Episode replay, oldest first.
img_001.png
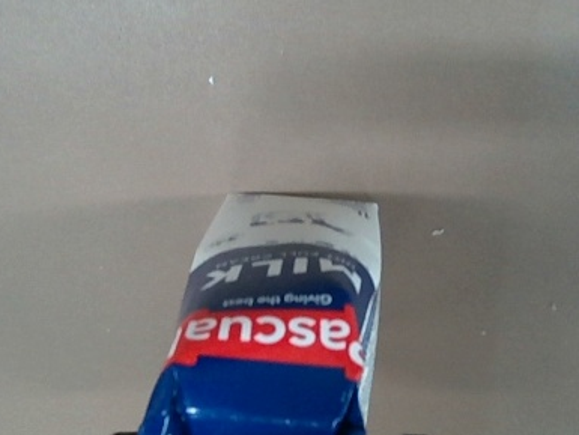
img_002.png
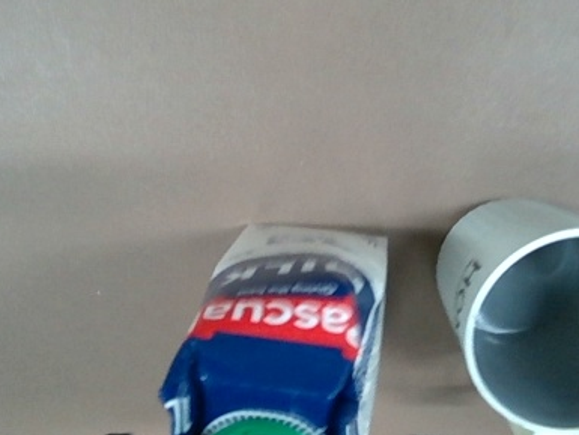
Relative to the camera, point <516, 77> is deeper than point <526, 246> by 81 mm.
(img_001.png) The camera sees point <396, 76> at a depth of 273 mm.
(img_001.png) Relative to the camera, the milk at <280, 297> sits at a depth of 145 mm.
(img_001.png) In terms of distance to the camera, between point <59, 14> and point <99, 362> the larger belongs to point <99, 362>.
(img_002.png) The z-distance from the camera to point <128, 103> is 306 mm.
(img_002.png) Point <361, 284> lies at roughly 183 mm from the camera.
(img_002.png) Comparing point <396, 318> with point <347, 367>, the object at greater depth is point <396, 318>.
